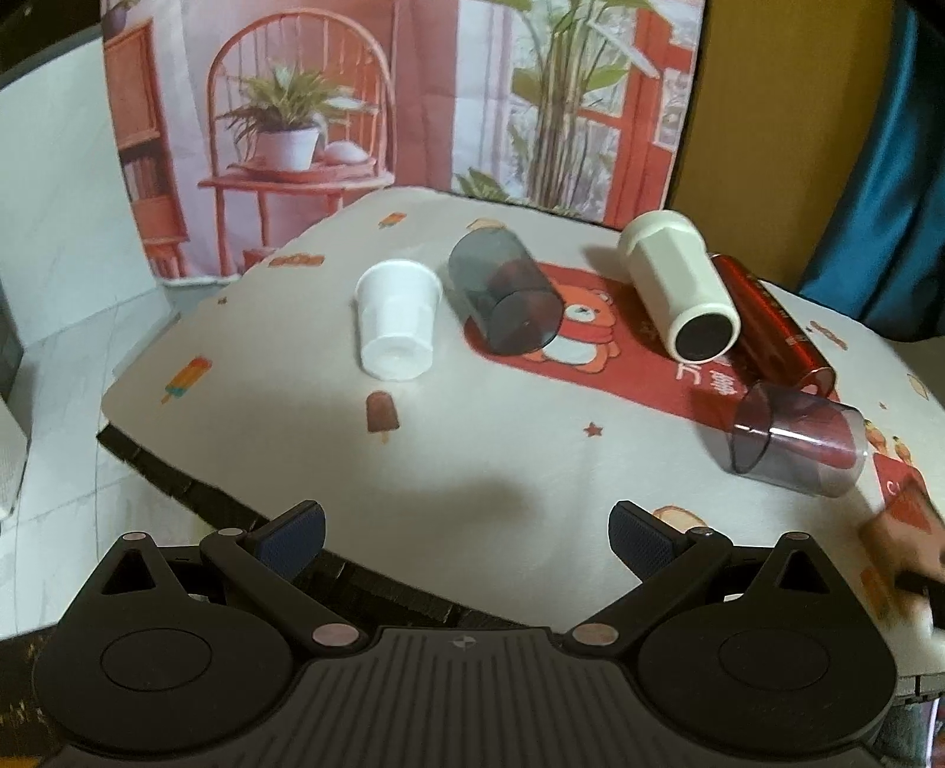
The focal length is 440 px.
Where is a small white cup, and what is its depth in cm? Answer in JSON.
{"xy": [398, 294], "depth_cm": 28.9}
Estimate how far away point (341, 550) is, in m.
0.220
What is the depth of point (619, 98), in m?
0.565
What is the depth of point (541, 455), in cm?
27.3
